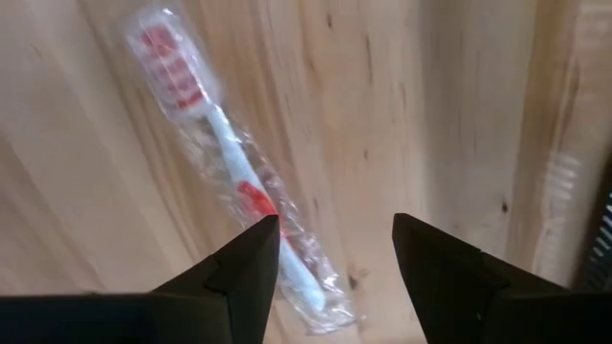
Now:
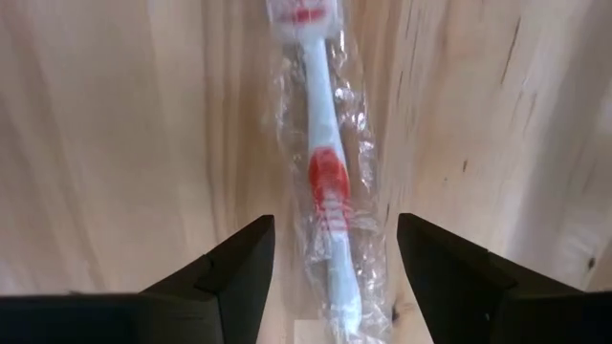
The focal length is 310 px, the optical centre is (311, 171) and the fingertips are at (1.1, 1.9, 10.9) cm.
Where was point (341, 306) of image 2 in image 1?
[297, 287]
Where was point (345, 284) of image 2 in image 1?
[295, 269]
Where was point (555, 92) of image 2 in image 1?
[419, 79]
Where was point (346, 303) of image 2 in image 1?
[301, 285]
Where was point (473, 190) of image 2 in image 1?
[380, 171]
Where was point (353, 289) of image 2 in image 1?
[304, 273]
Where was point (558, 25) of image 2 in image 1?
[401, 29]
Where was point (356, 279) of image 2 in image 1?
[304, 264]
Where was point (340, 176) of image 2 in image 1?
[264, 200]
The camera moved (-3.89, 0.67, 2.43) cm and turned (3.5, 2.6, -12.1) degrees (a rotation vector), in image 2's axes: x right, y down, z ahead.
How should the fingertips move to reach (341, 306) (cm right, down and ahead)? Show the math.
Same point in image 1: (297, 287)
Lens distortion: small
Corrected for the turn = (297, 287) rotated by (-3.5, -2.6, 12.1) degrees = (256, 302)
Disparity in x = 256 - 341 = -85 px
Pixels from centre = 256 - 311 = -55 px
Depth = (focal length * move right - pixels from centre * move ahead) / disparity = (310 * (-3.89) - (-55) * 2.43) / (-85) = (-1205.9 - (-133.65)) / (-85) = -1072.25 / (-85) = 12.6 cm
Right of the camera = (x - centre x) * depth / focal length = (341 - 311) * 12.6 / 310 = 1.2 cm
Down from the camera = (y - centre y) * depth / focal length = (306 - 171) * 12.6 / 310 = 5.5 cm
From the fingertips = (right, down, depth) - fingertips = (1.2, 5.5, 12.6) - (1.1, 1.9, 10.9) = (0.1, 3.6, 1.7) cm
Would the fingertips close on that exact spot? no
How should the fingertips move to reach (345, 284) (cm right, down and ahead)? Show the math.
Same point in image 1: (295, 269)
Lens distortion: small
Corrected for the turn = (295, 269) rotated by (-3.5, -2.6, 12.1) degrees = (258, 283)
Disparity in x = 258 - 345 = -87 px
Pixels from centre = 258 - 311 = -53 px
Depth = (focal length * move right - pixels from centre * move ahead) / disparity = (310 * (-3.89) - (-53) * 2.43) / (-87) = (-1205.9 - (-128.79)) / (-87) = -1077.11 / (-87) = 12.4 cm
Right of the camera = (x - centre x) * depth / focal length = (345 - 311) * 12.4 / 310 = 1.4 cm
Down from the camera = (y - centre y) * depth / focal length = (284 - 171) * 12.4 / 310 = 4.5 cm
From the fingertips = (right, down, depth) - fingertips = (1.4, 4.5, 12.4) - (1.1, 1.9, 10.9) = (0.3, 2.6, 1.5) cm
Would the fingertips close on that exact spot? no
